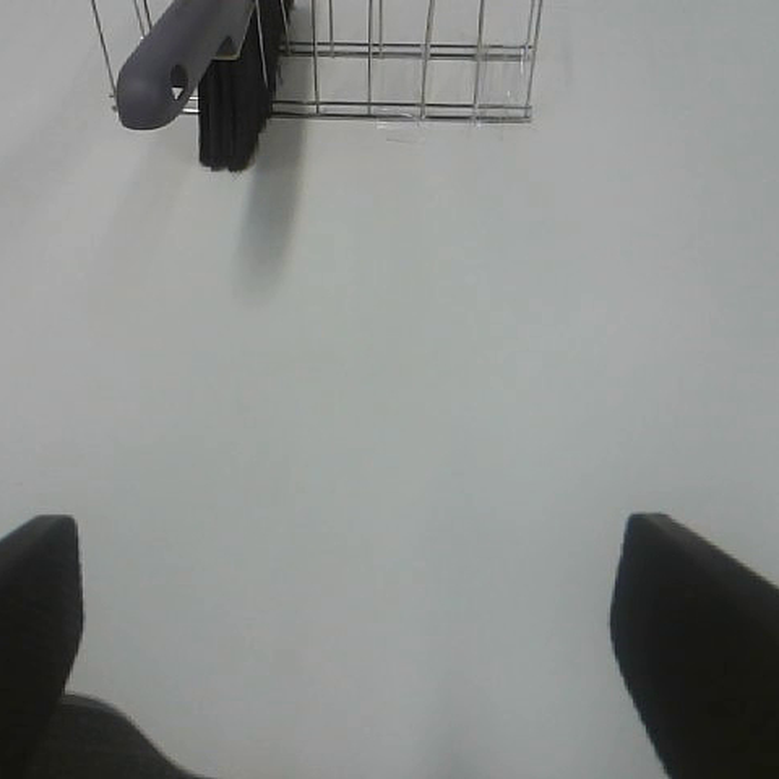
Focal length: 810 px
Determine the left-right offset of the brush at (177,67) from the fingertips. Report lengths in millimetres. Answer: left 76 millimetres
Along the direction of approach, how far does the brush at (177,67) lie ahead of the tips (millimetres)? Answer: 323 millimetres
